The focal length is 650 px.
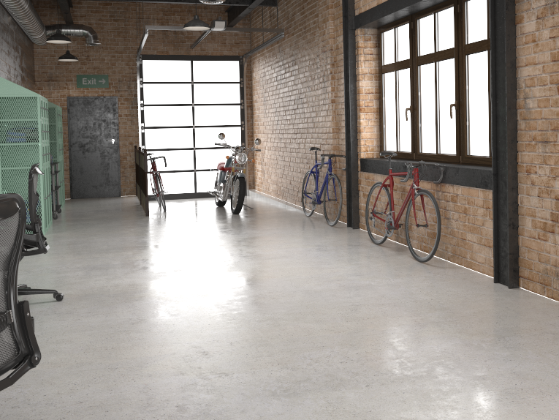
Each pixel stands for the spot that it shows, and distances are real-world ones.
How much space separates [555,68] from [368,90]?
3.77 metres

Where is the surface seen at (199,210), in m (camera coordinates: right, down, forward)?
(-1.38, 0.00, 11.38)

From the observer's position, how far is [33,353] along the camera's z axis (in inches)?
101

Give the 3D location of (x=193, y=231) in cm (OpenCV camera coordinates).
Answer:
(-113, 28, 860)

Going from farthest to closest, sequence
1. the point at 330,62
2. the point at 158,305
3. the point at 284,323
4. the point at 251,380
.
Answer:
the point at 330,62, the point at 158,305, the point at 284,323, the point at 251,380

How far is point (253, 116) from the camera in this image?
1415 centimetres

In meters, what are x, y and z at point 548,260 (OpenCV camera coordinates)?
(1.98, 0.37, 4.75)

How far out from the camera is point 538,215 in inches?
190

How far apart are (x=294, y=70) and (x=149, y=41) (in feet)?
13.8

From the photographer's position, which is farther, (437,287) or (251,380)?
(437,287)

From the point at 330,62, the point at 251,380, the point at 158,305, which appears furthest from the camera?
the point at 330,62

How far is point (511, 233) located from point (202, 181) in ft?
32.2

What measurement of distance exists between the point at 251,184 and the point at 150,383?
11099 mm

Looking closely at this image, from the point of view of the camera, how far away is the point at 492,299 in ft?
15.8

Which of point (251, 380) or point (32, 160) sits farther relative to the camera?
point (32, 160)

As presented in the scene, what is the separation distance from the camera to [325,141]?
367 inches

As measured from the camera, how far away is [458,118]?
248 inches

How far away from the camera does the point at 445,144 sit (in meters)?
6.63

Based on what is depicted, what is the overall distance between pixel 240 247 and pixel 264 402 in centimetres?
418

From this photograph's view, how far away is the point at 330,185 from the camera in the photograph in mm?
9261

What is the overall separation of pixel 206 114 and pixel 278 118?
256 centimetres

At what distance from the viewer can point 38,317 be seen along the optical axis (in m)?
4.77

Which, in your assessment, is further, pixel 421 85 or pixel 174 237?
pixel 174 237
